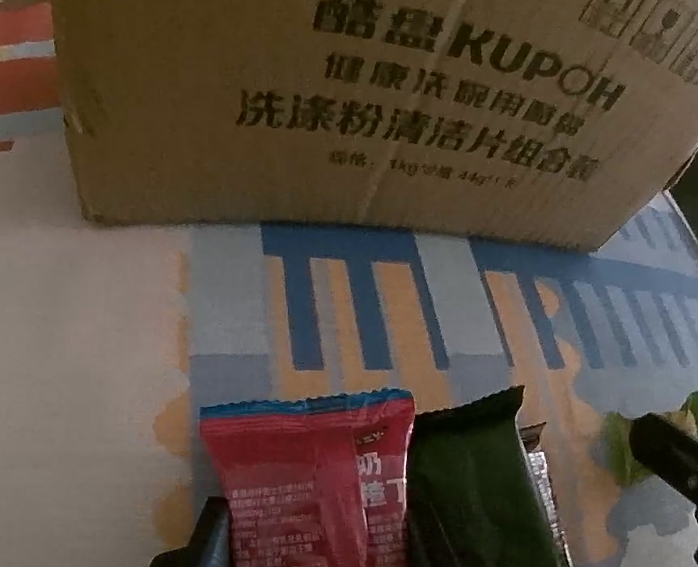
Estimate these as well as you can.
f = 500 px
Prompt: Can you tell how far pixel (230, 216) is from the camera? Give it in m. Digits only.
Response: 0.176

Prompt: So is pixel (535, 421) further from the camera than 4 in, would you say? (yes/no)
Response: Yes

